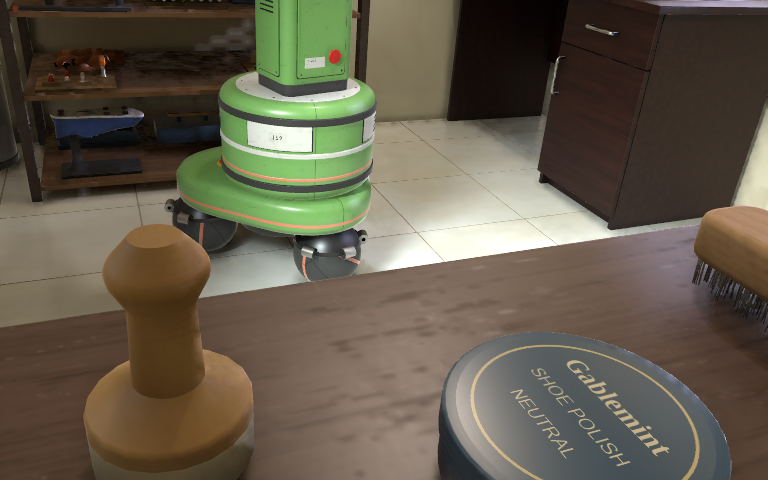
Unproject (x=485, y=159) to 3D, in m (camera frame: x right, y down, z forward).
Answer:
(0.419, -0.332, 2.736)

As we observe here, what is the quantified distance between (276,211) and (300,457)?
1459 mm

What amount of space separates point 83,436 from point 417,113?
303.5 centimetres

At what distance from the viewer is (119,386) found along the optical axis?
0.546 ft

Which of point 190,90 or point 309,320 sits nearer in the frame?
point 309,320

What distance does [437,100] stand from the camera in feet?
10.330

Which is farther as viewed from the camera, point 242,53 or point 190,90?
point 242,53

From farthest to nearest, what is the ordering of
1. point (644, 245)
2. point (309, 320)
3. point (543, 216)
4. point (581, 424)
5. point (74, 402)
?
point (543, 216), point (644, 245), point (309, 320), point (74, 402), point (581, 424)

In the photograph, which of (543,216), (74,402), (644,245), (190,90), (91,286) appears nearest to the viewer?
(74,402)

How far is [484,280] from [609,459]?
123 mm

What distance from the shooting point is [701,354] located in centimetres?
24.1

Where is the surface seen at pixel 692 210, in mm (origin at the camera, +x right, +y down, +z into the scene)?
(1080, -103, 2319)

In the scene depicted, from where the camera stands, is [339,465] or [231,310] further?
[231,310]

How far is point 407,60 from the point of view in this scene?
299.6 cm

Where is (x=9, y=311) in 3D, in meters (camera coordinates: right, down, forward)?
(-0.892, 0.170, 1.578)

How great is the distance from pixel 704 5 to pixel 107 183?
75.09 inches

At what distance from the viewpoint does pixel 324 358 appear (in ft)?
0.734

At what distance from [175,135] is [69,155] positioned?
1.228 feet

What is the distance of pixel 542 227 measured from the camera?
219.4cm

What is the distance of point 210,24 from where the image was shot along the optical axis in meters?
2.607

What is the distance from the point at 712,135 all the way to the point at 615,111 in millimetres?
370

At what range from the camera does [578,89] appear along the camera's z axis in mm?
2244

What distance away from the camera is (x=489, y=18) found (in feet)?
9.846
